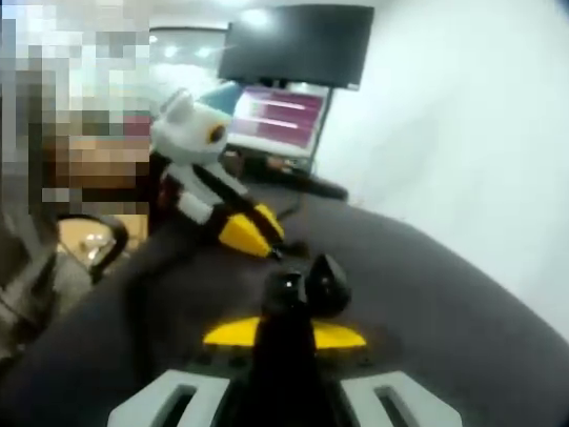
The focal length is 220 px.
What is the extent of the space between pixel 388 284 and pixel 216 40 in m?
3.37

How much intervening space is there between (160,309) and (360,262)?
0.783ft

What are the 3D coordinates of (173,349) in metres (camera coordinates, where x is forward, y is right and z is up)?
(0.086, -0.056, -0.068)

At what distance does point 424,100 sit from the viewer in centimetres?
77.4

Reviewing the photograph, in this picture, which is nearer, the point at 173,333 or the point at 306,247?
the point at 173,333

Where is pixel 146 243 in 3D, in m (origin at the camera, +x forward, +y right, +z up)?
(0.176, -0.127, -0.027)

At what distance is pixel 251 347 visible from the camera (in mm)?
77

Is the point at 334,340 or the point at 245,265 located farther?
the point at 245,265

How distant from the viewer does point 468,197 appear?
52.5 centimetres

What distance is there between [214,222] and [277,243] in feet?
0.24

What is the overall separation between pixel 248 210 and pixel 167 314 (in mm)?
161

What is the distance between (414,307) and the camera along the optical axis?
185 mm

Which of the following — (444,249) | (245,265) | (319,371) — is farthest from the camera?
(444,249)

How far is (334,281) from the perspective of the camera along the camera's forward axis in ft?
0.33

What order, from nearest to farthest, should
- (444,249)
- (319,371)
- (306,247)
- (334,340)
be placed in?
1. (319,371)
2. (334,340)
3. (306,247)
4. (444,249)

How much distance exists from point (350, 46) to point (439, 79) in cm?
45.8

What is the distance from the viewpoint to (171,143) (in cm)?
20.4

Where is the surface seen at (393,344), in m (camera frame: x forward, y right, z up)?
(0.128, 0.080, -0.095)

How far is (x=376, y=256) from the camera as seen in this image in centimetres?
31.7

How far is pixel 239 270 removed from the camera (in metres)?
0.18

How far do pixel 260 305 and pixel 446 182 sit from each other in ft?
2.60

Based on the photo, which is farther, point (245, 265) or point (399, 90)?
point (399, 90)

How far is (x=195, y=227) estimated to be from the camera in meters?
0.24
